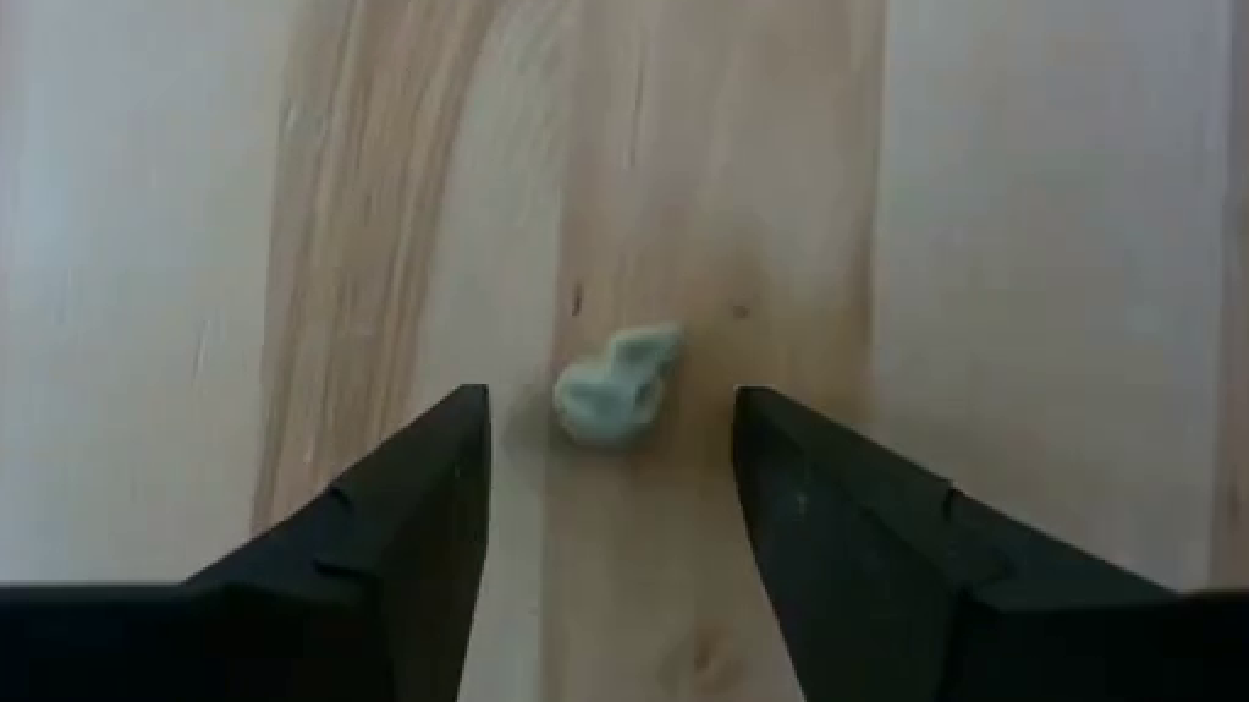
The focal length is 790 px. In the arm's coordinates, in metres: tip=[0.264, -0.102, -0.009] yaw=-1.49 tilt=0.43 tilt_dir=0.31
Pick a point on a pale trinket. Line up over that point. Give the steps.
Pale trinket: at (617, 382)
Going straight down, the gripper lands at: (618, 421)
Gap right in the picture ≈ -0.001 m
Gap up in the picture ≈ 0.005 m
Picture right, in the arm's axes = (cos(yaw), sin(yaw)) = (cos(-1.49), sin(-1.49)) = (0.081, -0.997)
Picture up, in the arm's axes = (-sin(yaw), cos(yaw)) = (0.997, 0.081)
Move = gap right × picture right + gap up × picture up = -0.001 × (0.081, -0.997) + 0.005 × (0.997, 0.081) = (0.005, 0.001) m
Goal = tip + move = (0.264, -0.102) + (0.005, 0.001) = (0.269, -0.101) m
Distance to move = √(0.005² + 0.001²) = 0.005 m
Lined up to begin with (within 0.02 m)? 0.005 < 0.02, so yes
